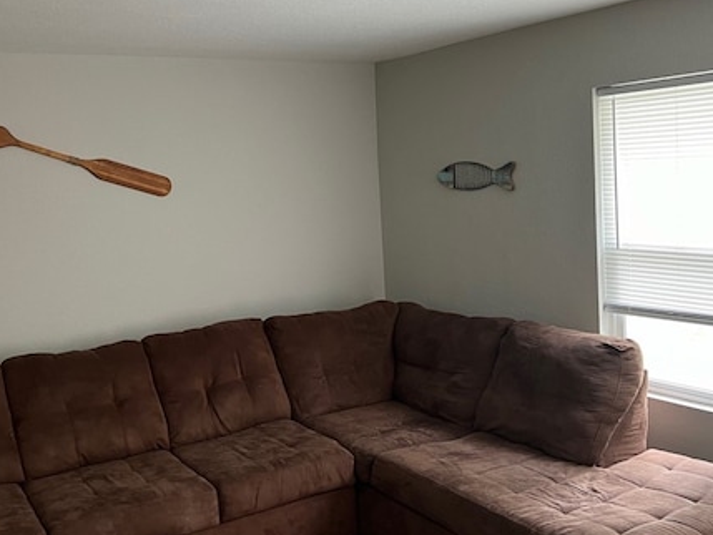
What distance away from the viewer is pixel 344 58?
180 inches

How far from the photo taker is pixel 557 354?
3.44 m

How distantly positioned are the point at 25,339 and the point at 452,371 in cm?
209

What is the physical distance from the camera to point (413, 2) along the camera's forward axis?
3.12 m

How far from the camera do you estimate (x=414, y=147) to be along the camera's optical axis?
15.2 ft

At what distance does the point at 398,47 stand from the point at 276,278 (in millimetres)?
1458

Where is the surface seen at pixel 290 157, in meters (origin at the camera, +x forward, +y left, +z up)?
(4.57, 0.39, 0.64)

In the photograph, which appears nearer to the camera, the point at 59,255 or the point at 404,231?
the point at 59,255

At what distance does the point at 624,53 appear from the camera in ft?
11.3

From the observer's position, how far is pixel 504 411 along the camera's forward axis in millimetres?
3579

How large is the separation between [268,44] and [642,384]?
2311 mm

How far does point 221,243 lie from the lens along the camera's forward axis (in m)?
4.36

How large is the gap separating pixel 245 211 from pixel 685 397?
238cm

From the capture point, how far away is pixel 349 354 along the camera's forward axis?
4.24 meters

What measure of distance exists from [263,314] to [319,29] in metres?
1.71

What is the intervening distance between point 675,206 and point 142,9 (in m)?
2.32

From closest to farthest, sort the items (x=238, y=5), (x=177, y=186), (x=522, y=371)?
(x=238, y=5) → (x=522, y=371) → (x=177, y=186)

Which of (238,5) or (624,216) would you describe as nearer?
(238,5)

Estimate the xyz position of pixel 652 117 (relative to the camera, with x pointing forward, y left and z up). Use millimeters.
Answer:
(3430, -1250, 640)

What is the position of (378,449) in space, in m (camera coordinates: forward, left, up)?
(3.52, -0.09, -0.79)

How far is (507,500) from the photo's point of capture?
2903mm

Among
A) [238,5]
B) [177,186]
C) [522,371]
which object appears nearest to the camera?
[238,5]

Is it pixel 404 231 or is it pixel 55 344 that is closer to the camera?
pixel 55 344
